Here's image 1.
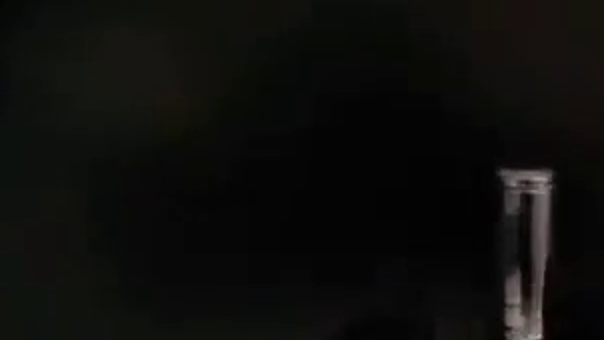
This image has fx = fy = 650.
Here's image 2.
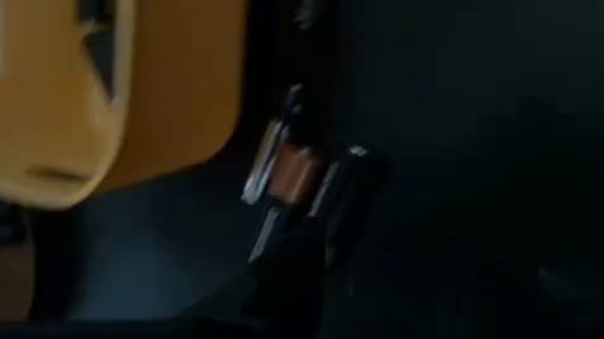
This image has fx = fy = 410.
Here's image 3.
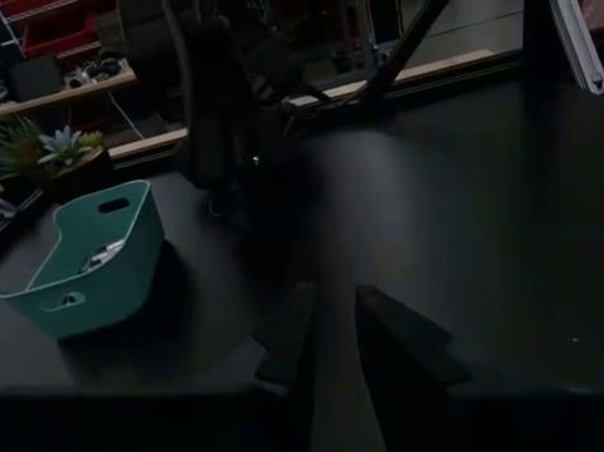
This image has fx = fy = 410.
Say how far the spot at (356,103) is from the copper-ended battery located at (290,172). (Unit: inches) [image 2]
1.3

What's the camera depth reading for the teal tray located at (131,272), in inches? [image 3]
12.8

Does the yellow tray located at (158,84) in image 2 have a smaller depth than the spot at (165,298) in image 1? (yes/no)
Yes.

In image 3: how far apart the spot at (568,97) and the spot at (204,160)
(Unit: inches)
15.4

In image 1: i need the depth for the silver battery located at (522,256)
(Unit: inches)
5.0

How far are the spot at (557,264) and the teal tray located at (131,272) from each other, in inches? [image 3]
12.1

